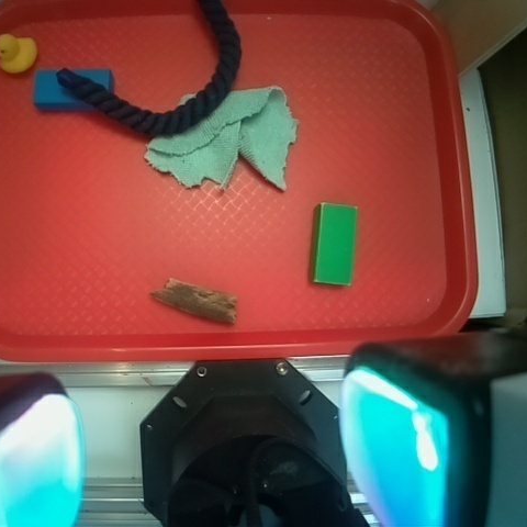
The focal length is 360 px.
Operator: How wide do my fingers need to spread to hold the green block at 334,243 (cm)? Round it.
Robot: Something like 3cm.
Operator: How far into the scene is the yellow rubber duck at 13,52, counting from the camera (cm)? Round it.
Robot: Somewhere near 27cm.
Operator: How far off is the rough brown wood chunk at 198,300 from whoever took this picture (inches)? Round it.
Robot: About 11in from the camera.
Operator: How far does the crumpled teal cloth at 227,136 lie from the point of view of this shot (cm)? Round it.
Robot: It's roughly 28cm from the lens.
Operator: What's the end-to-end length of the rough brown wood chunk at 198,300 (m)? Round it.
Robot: I make the rough brown wood chunk at 198,300 about 0.06m.
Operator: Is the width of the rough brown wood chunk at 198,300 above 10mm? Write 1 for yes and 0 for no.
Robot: 1
